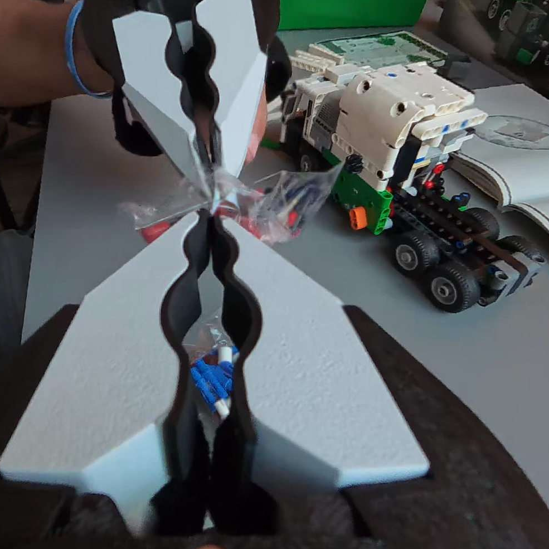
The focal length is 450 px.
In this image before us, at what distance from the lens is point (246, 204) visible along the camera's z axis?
5.80 inches

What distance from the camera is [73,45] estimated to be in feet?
0.973

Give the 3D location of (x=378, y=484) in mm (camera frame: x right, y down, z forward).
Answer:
(14, 29, 66)

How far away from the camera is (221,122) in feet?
0.542

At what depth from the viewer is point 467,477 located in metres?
0.068

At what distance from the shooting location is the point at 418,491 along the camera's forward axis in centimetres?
6.5

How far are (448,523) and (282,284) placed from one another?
0.179ft

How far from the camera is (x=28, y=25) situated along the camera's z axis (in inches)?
12.50

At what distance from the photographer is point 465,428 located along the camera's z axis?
75 mm

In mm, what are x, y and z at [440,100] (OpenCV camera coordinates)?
(96, -105, 282)

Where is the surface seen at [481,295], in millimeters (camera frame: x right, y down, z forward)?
(122, 12, 289)

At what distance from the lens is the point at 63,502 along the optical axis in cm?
5.8

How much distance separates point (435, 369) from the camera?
0.268 metres
